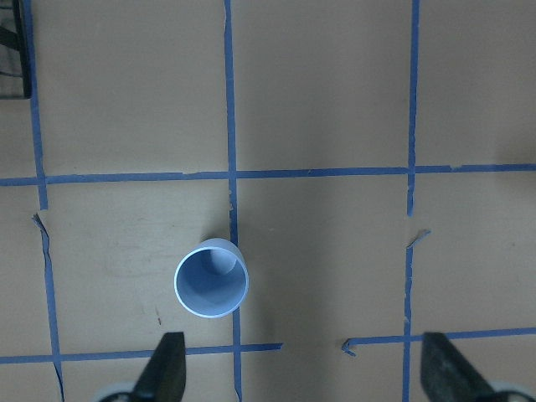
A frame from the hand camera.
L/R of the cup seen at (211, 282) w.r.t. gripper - left
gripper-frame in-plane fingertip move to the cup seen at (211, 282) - 0.09 m to the left, 0.08 m down
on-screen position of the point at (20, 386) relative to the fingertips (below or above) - below
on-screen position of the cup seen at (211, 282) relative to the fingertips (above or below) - above
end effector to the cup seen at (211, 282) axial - 0.33 m
